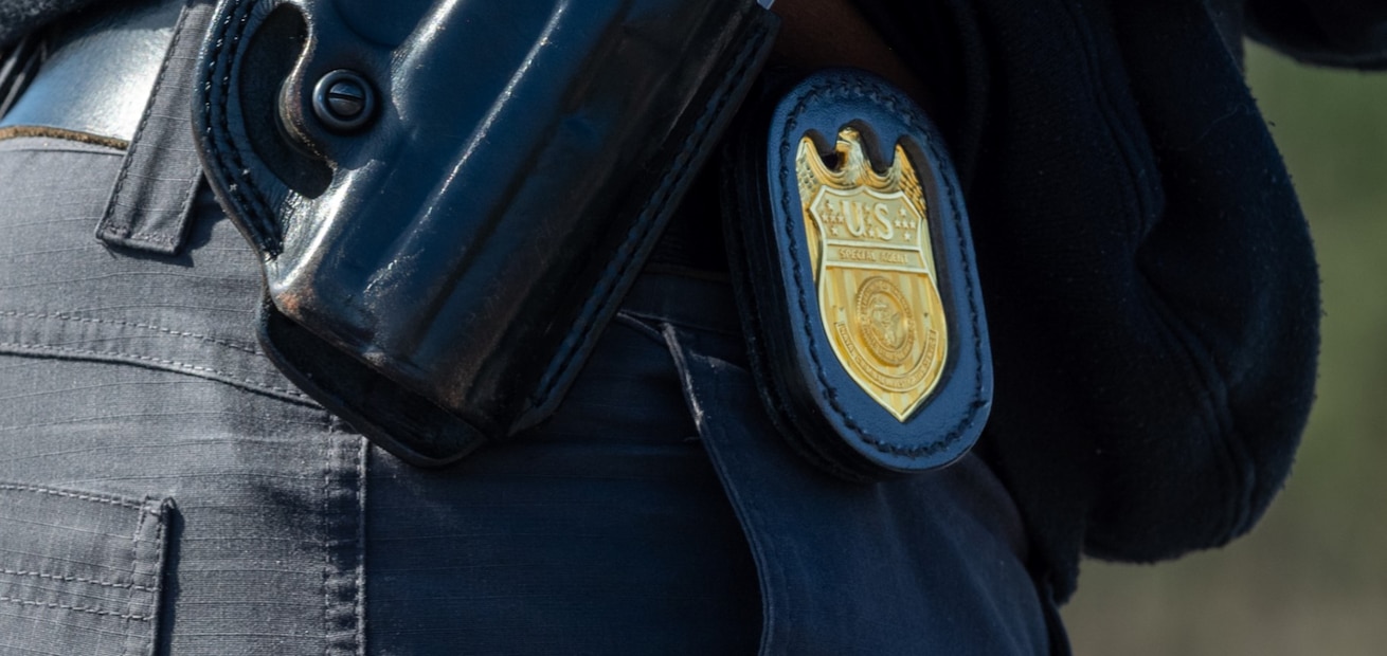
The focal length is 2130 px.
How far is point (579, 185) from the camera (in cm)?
49.0
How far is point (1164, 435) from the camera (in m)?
0.59
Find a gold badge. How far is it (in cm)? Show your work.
Position in the image: (874, 272)
Edges: (838, 133), (911, 414)
Span in the image = √((911 - 838)² + (414 - 133)²) = 290 px
Physical span ≈ 7.1 cm
Depth = focal length · physical span / span in the image = 2130 · 7.1 / 290 = 52.1 cm
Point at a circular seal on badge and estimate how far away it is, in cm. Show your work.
Position in the image: (885, 321)
Edges: (872, 277), (898, 365)
Span in the image = √((898 - 872)² + (365 - 277)²) = 92 px
Physical span ≈ 2.2 cm
Depth = focal length · physical span / span in the image = 2130 · 2.2 / 92 = 50.9 cm
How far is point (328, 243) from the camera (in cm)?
47.1
